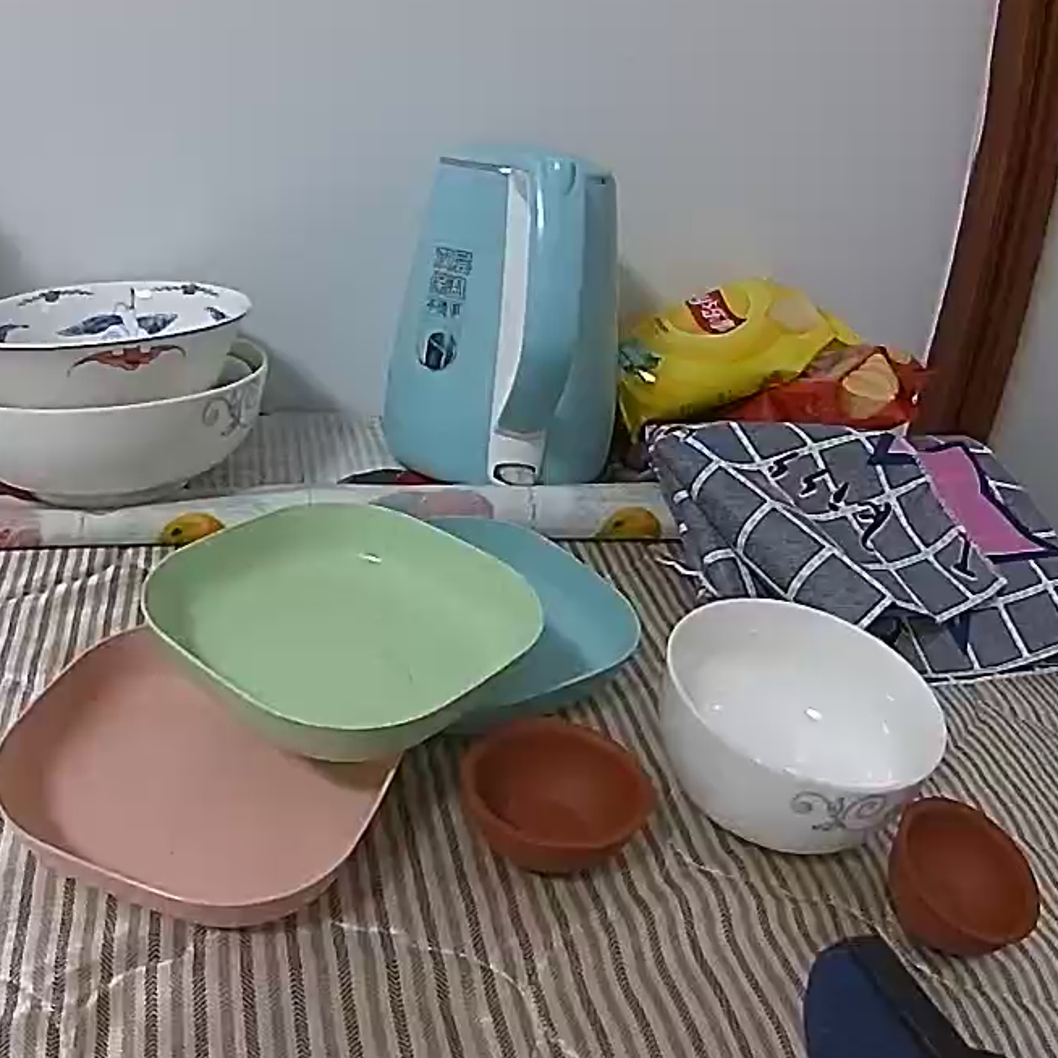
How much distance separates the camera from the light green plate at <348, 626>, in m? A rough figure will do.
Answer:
~0.42 meters
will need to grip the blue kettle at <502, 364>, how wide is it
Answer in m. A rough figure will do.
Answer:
~0.13 meters
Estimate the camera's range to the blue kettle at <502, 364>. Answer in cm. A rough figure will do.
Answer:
~53 centimeters
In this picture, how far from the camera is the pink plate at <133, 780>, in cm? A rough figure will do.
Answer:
~37 centimeters
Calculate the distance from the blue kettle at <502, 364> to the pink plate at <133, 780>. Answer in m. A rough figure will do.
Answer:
~0.31 meters
